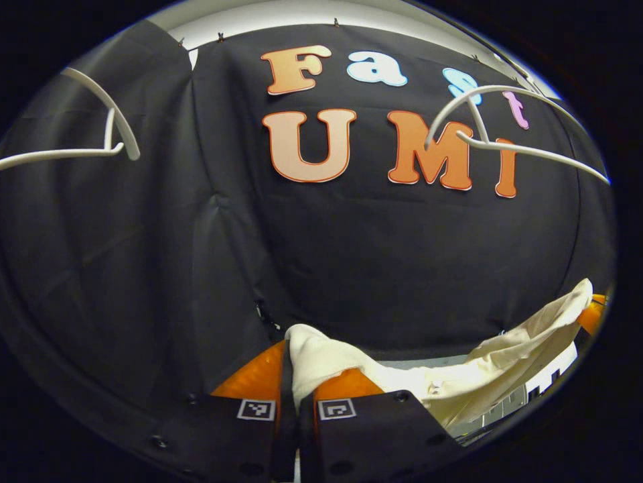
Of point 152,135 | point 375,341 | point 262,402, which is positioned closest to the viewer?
point 262,402

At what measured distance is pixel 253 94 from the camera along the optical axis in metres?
0.674

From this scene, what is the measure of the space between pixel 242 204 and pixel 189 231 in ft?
0.922

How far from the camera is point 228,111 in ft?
2.384

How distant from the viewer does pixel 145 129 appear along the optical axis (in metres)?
0.422

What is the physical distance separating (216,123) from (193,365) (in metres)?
1.125

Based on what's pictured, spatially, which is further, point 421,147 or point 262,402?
point 421,147

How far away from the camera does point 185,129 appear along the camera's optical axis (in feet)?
2.013

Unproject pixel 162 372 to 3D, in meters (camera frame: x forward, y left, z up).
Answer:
(0.411, 0.485, -0.479)

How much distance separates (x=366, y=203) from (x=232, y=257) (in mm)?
610

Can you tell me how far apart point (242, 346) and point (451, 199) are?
115.6 centimetres

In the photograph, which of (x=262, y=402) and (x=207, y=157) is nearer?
(x=262, y=402)

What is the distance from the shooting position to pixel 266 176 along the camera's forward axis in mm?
825

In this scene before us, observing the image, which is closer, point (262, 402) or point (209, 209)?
point (262, 402)

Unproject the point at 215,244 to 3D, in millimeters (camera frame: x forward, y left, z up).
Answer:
(774, 418, -13)

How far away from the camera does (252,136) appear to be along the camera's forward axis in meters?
0.765

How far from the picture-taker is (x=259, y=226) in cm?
92.8

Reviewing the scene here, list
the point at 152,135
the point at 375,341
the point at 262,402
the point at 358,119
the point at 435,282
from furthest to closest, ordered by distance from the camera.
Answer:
the point at 375,341 → the point at 435,282 → the point at 358,119 → the point at 152,135 → the point at 262,402

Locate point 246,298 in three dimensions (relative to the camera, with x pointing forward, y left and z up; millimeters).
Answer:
(930, 349, -308)

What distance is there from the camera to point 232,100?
28.00 inches

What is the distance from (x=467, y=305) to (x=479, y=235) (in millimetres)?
414

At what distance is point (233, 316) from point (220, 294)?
0.141 m

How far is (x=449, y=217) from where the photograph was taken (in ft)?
2.472
